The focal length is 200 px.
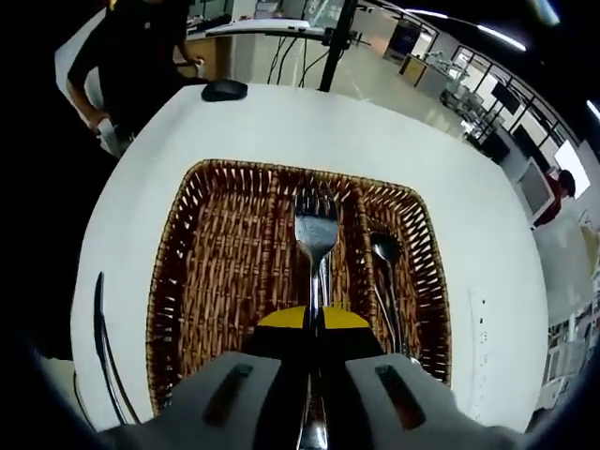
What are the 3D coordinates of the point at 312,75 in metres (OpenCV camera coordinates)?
(0.011, -2.229, 2.505)

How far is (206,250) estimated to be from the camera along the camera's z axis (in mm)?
171

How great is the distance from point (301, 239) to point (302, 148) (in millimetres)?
190

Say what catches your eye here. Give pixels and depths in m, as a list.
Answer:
- black mouse (225, 90): 0.303 m
- brown wicker cutlery tray (220, 234): 0.184 m
- steel fork (316, 230): 0.128 m
- white table (281, 122): 0.304 m

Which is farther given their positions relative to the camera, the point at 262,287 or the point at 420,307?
the point at 420,307

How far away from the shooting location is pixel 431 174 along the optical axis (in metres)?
0.326

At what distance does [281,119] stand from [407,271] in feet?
0.986

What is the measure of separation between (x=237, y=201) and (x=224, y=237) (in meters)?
0.046

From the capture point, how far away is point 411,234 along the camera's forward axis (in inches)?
8.55

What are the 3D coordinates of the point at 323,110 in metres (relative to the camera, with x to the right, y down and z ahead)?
(0.024, -0.215, 0.352)

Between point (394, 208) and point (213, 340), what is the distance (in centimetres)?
24.7

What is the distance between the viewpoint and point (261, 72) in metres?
2.148

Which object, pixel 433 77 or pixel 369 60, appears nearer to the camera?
pixel 433 77

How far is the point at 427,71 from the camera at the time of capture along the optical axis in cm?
294.2

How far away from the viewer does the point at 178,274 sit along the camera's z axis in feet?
0.475

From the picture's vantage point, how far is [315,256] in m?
0.121

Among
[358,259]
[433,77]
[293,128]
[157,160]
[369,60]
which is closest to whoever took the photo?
[358,259]

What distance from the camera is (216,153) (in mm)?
242
